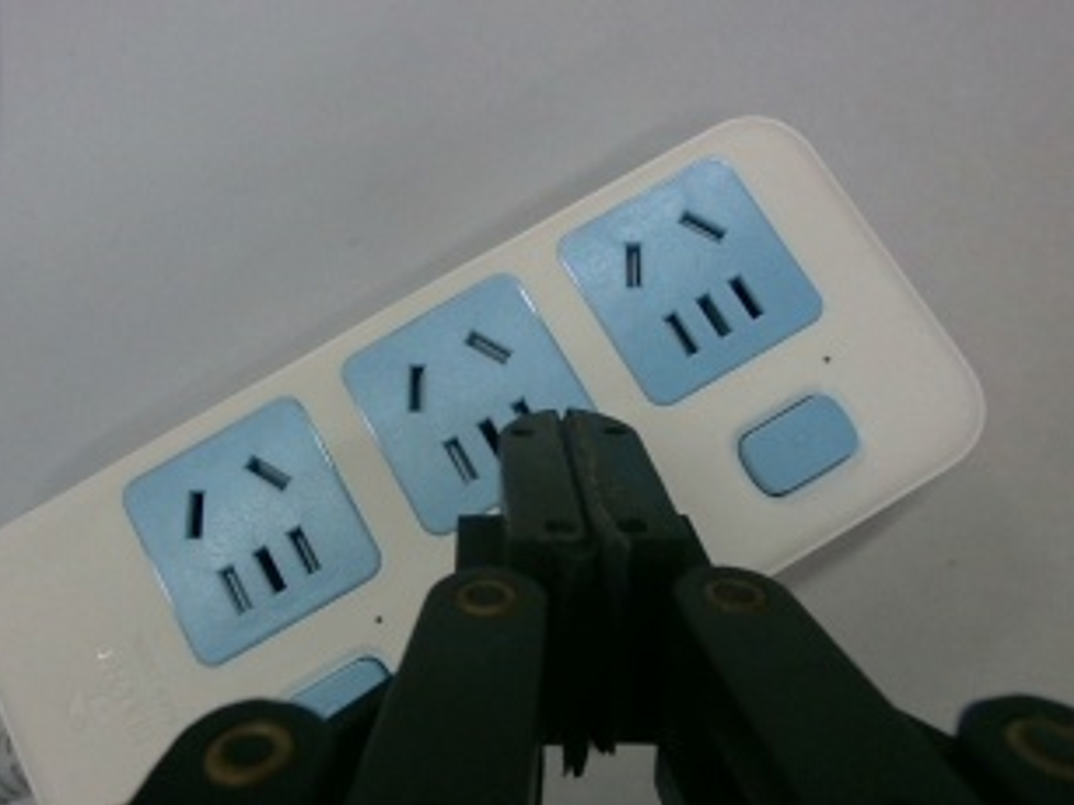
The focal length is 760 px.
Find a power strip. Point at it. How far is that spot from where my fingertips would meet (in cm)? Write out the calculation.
Where the fingertips would meet: at (565, 471), depth ≈ 11.4 cm
Power strip: at (704, 306), depth ≈ 12.9 cm
Forward = object depth - fingertip depth = 12.9 - 11.4 = 1.5 cm
Right of the fingertips ≈ 2.5 cm
Down from the fingertips ≈ -2.7 cm
Total distance = √(forward² + right² + down²) = √(1.5² + 2.5² + (-2.7)²) = 4.0 cm
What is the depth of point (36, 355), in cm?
16.3
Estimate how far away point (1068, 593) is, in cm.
14.7
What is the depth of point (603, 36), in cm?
17.3
